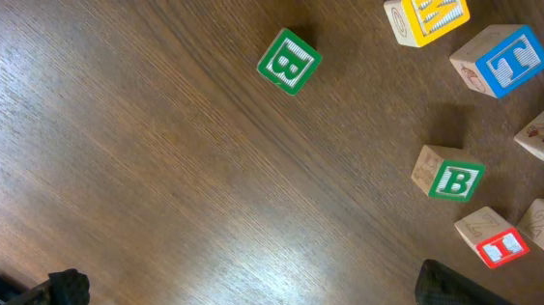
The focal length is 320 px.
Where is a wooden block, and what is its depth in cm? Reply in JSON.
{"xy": [492, 237], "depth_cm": 23.5}
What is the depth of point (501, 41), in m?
0.179
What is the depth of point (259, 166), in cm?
25.7
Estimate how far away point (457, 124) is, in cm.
23.0
